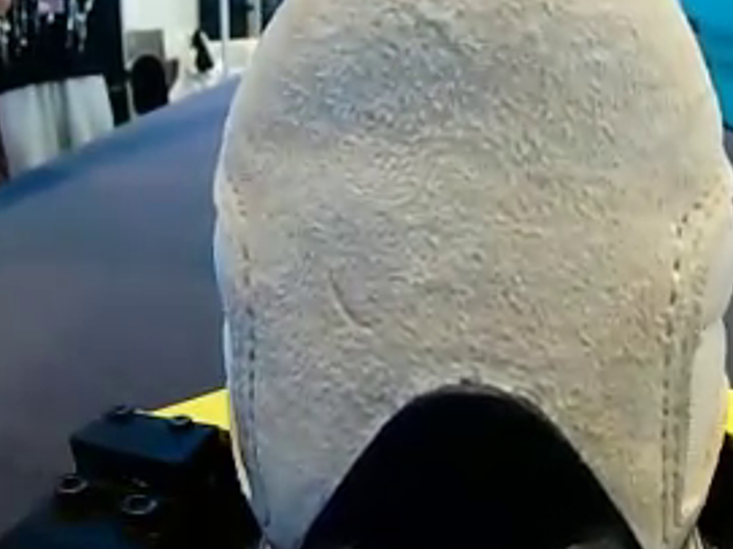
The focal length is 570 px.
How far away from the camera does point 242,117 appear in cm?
7.3

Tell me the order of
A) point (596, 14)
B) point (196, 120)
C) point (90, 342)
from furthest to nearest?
point (196, 120)
point (90, 342)
point (596, 14)

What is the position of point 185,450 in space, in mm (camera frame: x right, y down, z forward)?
(-30, 29, 88)

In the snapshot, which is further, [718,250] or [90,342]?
[90,342]

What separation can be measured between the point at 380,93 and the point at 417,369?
0.032 meters

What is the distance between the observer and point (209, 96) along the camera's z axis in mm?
737

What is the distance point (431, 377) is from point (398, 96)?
0.032 meters

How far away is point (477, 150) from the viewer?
6.1 centimetres

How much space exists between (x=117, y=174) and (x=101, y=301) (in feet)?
0.722

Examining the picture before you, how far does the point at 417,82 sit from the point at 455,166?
0.42 inches

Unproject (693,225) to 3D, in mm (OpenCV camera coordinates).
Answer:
(39, -5, 61)

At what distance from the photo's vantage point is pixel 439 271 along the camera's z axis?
64 millimetres

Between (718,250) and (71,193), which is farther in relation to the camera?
(71,193)

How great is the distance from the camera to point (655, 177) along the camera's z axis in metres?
0.060

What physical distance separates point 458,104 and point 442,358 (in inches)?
1.14

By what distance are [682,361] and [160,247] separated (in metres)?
0.272

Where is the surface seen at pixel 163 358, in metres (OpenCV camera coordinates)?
(-0.075, 0.032, 0.198)

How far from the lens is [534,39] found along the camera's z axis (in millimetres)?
58

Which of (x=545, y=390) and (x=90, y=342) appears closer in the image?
(x=545, y=390)

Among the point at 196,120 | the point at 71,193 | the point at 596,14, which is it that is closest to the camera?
the point at 596,14

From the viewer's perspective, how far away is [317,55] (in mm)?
65

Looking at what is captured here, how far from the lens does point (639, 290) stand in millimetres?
61

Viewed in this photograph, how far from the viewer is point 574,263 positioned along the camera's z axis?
61 millimetres
